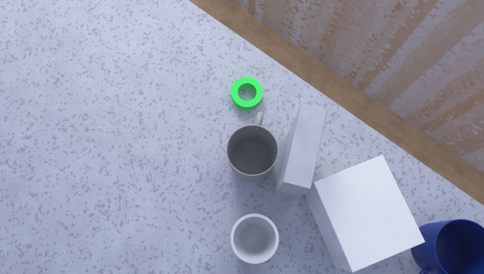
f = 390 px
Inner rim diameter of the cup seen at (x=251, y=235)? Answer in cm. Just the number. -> 6.0
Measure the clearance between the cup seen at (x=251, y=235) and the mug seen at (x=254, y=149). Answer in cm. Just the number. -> 5.1
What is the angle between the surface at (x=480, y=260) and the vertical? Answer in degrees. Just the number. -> 2
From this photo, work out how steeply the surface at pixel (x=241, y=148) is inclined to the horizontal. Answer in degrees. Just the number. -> 1
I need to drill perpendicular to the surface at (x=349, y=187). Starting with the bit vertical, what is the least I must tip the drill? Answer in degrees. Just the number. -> 0
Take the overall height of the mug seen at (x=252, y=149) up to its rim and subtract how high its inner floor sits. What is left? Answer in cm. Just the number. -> 8.5
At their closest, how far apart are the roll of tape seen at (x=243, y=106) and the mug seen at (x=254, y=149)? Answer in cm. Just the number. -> 3.1
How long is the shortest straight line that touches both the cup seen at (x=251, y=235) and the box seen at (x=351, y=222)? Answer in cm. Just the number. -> 6.8
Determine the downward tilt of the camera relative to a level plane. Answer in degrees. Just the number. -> 76
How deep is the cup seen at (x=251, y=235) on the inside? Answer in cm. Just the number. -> 5.9
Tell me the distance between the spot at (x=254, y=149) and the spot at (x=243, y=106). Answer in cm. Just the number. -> 7.4
